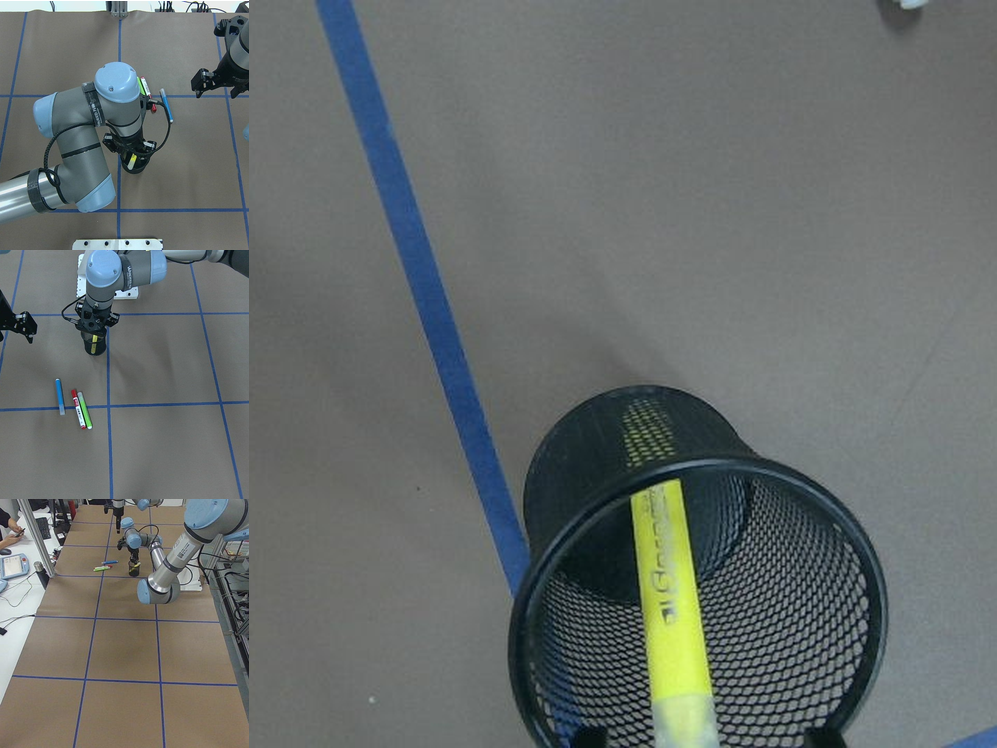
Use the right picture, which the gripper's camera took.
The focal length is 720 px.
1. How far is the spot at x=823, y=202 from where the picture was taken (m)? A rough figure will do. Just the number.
0.25
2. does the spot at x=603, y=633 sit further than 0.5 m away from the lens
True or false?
False
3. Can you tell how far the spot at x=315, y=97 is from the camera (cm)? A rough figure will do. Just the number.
22
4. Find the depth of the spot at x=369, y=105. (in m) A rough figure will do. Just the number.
0.22
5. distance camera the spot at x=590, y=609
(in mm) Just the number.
252
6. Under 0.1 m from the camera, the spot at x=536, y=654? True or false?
False
